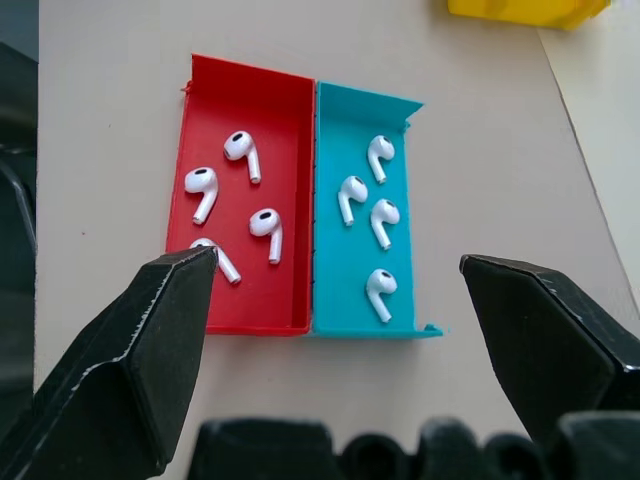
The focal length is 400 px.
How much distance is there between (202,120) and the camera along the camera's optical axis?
238 mm

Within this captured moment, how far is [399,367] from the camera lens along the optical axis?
0.735 ft

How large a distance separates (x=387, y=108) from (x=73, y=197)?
7.60 inches

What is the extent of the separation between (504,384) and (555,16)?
39.0 centimetres

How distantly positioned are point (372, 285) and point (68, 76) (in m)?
0.214

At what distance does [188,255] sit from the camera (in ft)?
0.289

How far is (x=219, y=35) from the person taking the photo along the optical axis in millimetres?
262

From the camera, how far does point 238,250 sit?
0.719ft

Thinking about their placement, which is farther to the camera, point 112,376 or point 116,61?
point 116,61

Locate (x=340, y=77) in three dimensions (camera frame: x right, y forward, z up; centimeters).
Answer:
(1.9, 27.8, 11.3)

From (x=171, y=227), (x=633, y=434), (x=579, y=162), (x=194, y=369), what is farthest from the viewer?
(x=579, y=162)

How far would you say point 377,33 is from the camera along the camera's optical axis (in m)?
0.302

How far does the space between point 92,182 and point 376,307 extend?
0.172 metres

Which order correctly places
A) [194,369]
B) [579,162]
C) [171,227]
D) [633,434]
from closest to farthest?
[633,434], [194,369], [171,227], [579,162]

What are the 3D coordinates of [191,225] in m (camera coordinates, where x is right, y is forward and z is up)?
(-0.067, 0.216, 0.007)

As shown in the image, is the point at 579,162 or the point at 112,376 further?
the point at 579,162

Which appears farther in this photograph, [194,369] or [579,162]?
[579,162]

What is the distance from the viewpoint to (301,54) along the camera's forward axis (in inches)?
10.84

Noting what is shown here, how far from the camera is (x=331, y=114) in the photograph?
260mm

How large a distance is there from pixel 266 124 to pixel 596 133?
11.35 inches

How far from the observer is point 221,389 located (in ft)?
0.648

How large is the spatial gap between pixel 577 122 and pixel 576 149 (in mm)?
29

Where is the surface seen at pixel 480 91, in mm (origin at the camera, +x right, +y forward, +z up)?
(133, 313, 117)
